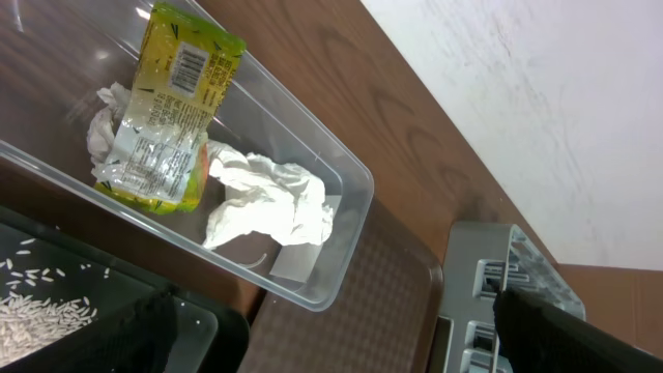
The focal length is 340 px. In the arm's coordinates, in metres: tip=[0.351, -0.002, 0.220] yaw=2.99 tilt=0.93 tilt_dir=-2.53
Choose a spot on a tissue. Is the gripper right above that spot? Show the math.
Tissue: pixel (275, 206)
Spot straight below the gripper: (126, 256)
Error right in the picture ≈ 0.094 m
Error up in the picture ≈ 0.041 m
Picture right, in the arm's axes = (cos(yaw), sin(yaw)) = (cos(2.99), sin(2.99)) = (-0.989, 0.151)
Picture up, in the arm's axes = (-sin(yaw), cos(yaw)) = (-0.151, -0.989)
Move = error right * picture right + error up * picture up = 0.094 * (-0.989, 0.151) + 0.041 * (-0.151, -0.989) = (-0.099, -0.026) m
New position = tip + move = (0.351, -0.002) + (-0.099, -0.026) = (0.252, -0.028) m
Length of the move = sqrt((-0.099)^2 + (-0.026)^2) = 0.102 m
Lined up (within 0.02 m)? 0.102 >= 0.02, so no
